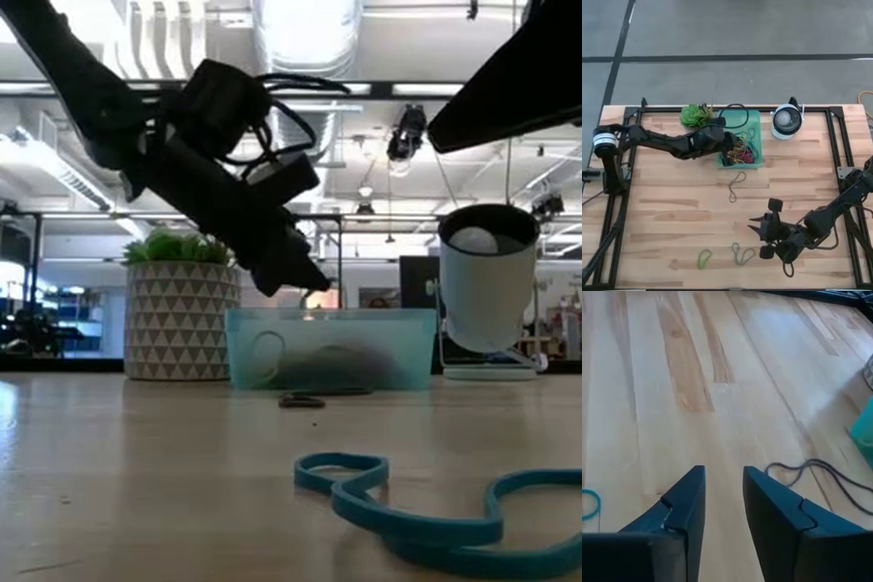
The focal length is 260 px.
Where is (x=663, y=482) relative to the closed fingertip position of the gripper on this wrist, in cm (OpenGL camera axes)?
(-5.8, -2.2, -11.7)

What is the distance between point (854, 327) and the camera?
22.51 inches

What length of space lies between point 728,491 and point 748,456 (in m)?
0.05

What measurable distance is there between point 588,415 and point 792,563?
0.24 metres

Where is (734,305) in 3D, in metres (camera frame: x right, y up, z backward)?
(0.011, 0.237, -0.476)

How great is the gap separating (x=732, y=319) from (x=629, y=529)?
0.44 metres

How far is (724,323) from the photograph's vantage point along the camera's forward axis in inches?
16.71

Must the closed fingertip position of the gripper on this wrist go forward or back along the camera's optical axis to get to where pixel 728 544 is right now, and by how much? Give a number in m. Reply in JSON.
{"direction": "forward", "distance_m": 0.103}

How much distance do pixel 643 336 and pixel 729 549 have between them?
0.28 metres

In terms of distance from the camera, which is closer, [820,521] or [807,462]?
[820,521]

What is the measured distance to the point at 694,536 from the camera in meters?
0.07

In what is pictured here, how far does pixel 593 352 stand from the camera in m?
0.30

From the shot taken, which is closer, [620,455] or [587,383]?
[620,455]

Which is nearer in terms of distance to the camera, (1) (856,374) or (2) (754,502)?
(2) (754,502)

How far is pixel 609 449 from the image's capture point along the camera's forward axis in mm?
229

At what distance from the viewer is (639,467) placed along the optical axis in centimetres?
22.8

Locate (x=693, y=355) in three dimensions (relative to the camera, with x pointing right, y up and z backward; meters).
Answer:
(-0.047, 0.108, -0.349)

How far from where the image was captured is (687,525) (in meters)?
0.06

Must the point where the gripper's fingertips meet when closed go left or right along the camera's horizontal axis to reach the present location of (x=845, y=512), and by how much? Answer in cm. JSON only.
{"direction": "right", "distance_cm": 11.4}

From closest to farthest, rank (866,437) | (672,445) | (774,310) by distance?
1. (672,445)
2. (866,437)
3. (774,310)

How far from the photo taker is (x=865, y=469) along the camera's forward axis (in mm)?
316

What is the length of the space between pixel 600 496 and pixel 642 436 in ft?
0.23

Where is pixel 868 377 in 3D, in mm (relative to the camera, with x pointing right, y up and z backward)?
(222, 94, -435)

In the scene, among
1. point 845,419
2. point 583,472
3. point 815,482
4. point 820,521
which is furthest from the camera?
point 845,419

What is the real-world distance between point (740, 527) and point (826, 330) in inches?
17.61

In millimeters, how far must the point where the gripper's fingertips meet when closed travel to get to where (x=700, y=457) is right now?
147

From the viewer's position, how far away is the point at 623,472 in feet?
0.72
